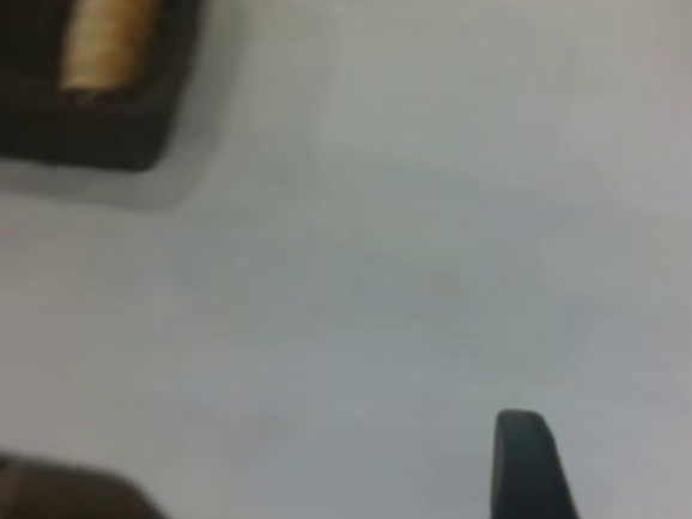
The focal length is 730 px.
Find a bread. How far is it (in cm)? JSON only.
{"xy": [109, 38], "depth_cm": 49.2}
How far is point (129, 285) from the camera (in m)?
0.46
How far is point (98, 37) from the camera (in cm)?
49.1
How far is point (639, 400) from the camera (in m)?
0.44
